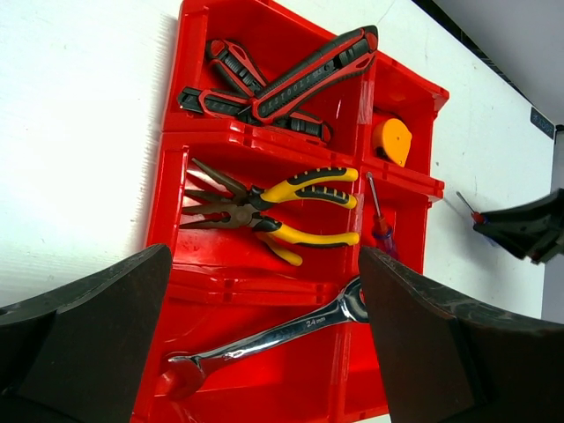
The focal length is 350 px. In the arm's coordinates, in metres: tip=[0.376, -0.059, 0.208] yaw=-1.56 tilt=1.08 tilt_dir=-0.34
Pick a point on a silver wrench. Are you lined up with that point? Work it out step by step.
Silver wrench: pixel (187, 372)
Going straight down, the gripper lands at: (154, 248)
Offset right in the picture ≈ 0.027 m
Offset up in the picture ≈ -0.108 m
Picture right, in the arm's axes = (cos(yaw), sin(yaw)) = (cos(-1.56), sin(-1.56)) = (0.011, -1.000)
Picture up, in the arm's axes = (-sin(yaw), cos(yaw)) = (1.000, 0.011)
Move = offset right × picture right + offset up × picture up = 0.027 × (0.011, -1.000) + (-0.108) × (1.000, 0.011) = (-0.108, -0.028) m
Goal = tip + move = (0.376, -0.059) + (-0.108, -0.028) = (0.268, -0.087) m
Length of the move = √((-0.108)² + (-0.028)²) = 0.112 m
Lined up (within 0.02 m)? 0.112 ≥ 0.02, so no
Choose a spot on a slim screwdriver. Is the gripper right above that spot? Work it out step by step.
Slim screwdriver: pixel (382, 233)
Going straight down, the gripper lands at: (154, 248)
Offset right in the picture ≈ 0.231 m
Offset up in the picture ≈ 0.018 m
Picture right, in the arm's axes = (cos(yaw), sin(yaw)) = (cos(-1.56), sin(-1.56)) = (0.011, -1.000)
Picture up, in the arm's axes = (-sin(yaw), cos(yaw)) = (1.000, 0.011)
Move = offset right × picture right + offset up × picture up = 0.231 × (0.011, -1.000) + 0.018 × (1.000, 0.011) = (0.021, -0.231) m
Goal = tip + move = (0.376, -0.059) + (0.021, -0.231) = (0.397, -0.290) m
Length of the move = √(0.021² + (-0.231)²) = 0.232 m
Lined up (within 0.02 m)? 0.232 ≥ 0.02, so no
